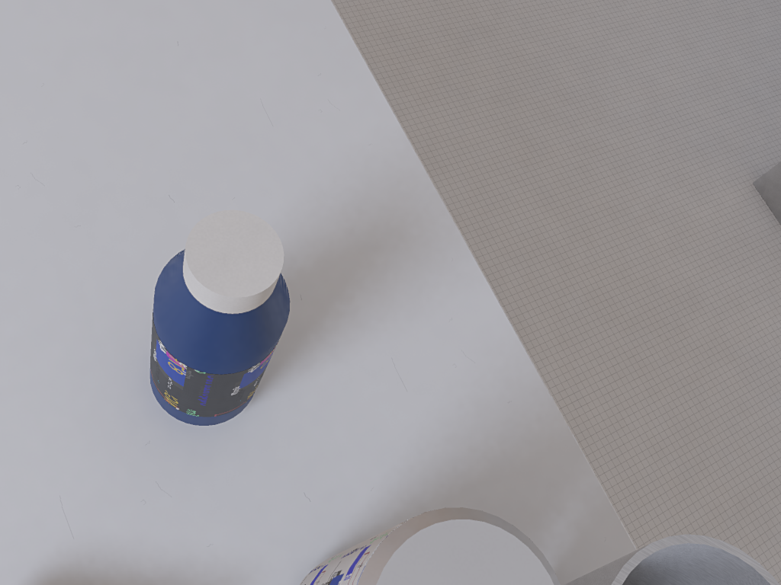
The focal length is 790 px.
[INFO] depth to the bottle at 217,318: 0.253 m
[INFO] distance from camera to the spot at pixel 757,326: 1.493 m
[INFO] farther from viewpoint the spot at pixel 631,567 vs the spot at pixel 493,262: The spot at pixel 493,262
